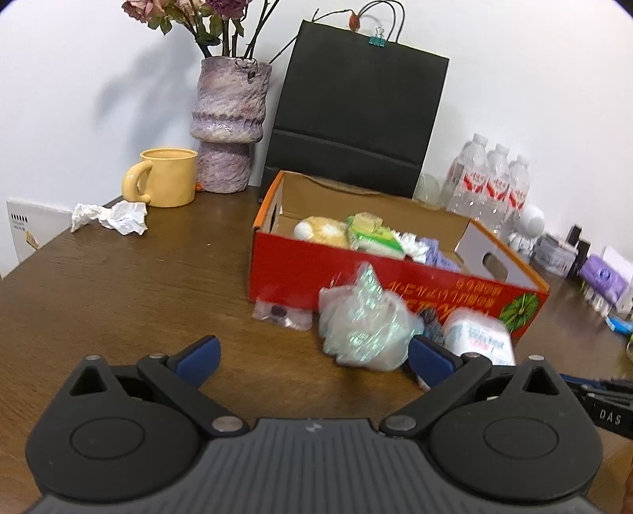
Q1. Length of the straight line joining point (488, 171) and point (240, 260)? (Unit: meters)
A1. 0.519 m

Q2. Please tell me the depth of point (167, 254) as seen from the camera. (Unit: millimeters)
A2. 300 mm

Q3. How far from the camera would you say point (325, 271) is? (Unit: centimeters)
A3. 24.0 cm

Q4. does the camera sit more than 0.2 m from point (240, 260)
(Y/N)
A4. Y

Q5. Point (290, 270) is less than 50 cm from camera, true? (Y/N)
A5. Y

